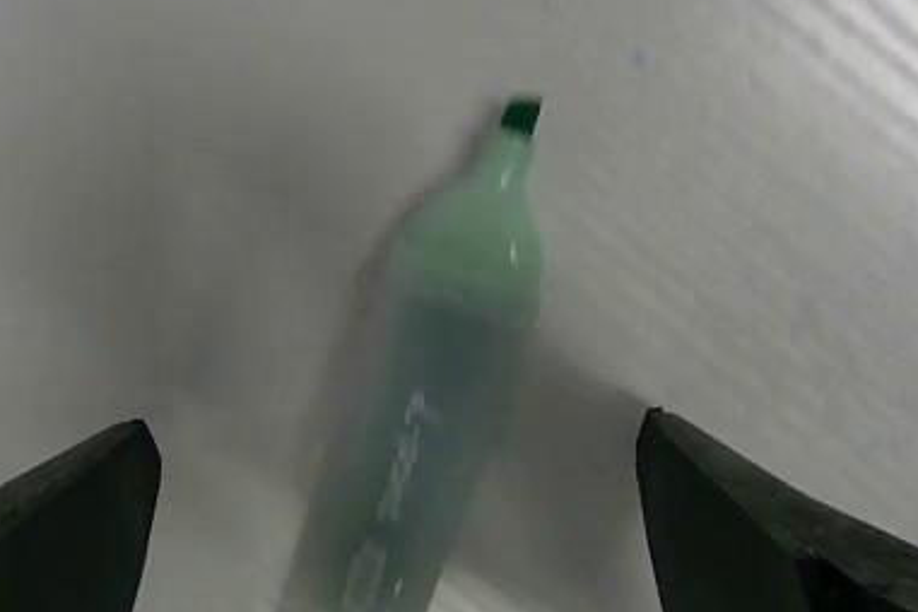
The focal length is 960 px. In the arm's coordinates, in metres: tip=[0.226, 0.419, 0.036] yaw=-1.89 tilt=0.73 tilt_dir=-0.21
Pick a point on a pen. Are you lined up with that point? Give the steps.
Pen: pixel (413, 430)
Where the gripper would land if lowered vertically: (401, 426)
Offset right in the picture ≈ 0.001 m
Offset up in the picture ≈ -0.001 m
Picture right, in the arm's axes = (cos(yaw), sin(yaw)) = (cos(-1.89), sin(-1.89)) = (-0.314, -0.949)
Picture up, in the arm's axes = (-sin(yaw), cos(yaw)) = (0.949, -0.314)
Move = offset right × picture right + offset up × picture up = 0.001 × (-0.314, -0.949) + (-0.001) × (0.949, -0.314) = (-0.001, -0.001) m
Target = tip + move = (0.226, 0.419) + (-0.001, -0.001) = (0.225, 0.418) m
Length of the move = √((-0.001)² + (-0.001)²) = 0.001 m
Lined up (within 0.02 m)? 0.001 < 0.02, so yes
